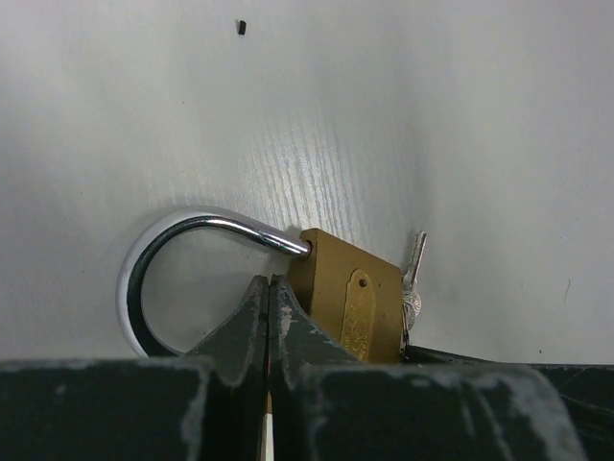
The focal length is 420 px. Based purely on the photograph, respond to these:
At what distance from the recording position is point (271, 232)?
14.9cm

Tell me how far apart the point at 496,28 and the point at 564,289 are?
0.176 metres

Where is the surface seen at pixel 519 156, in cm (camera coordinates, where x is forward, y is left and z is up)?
(24.3, -11.9, 4.2)

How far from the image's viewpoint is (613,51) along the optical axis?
296 mm

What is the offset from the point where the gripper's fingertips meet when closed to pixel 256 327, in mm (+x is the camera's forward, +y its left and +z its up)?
(-52, -2, -4)

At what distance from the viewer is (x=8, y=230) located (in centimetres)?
10.5

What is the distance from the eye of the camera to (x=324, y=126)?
163 millimetres

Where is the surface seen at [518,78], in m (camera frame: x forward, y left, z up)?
(0.235, -0.115, 0.083)

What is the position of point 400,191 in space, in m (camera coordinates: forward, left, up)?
(0.190, -0.041, 0.017)

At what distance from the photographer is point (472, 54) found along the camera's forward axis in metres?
0.210

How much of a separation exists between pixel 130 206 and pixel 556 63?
0.259 m

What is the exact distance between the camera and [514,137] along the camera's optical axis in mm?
238

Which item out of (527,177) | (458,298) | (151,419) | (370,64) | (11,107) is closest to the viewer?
(151,419)

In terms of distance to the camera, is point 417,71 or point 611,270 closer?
point 417,71

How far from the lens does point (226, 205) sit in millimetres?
142

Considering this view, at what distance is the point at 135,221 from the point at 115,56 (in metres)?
0.049

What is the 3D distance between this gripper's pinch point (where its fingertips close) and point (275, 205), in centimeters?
2.9

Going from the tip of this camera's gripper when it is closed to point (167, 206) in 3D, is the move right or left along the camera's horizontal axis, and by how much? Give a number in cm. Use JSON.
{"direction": "left", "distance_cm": 3.1}

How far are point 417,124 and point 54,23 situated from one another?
0.481ft

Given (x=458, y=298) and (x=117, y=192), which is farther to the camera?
(x=458, y=298)

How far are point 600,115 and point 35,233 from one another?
0.339 meters

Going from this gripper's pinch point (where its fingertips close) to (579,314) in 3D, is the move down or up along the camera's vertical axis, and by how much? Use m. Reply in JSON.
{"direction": "down", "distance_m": 0.040}

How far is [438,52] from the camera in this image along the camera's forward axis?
0.196 metres

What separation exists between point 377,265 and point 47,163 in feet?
0.389

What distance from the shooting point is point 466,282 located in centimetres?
22.5

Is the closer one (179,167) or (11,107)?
(11,107)

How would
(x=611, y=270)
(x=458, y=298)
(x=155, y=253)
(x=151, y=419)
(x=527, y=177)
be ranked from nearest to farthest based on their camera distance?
(x=151, y=419), (x=155, y=253), (x=458, y=298), (x=527, y=177), (x=611, y=270)
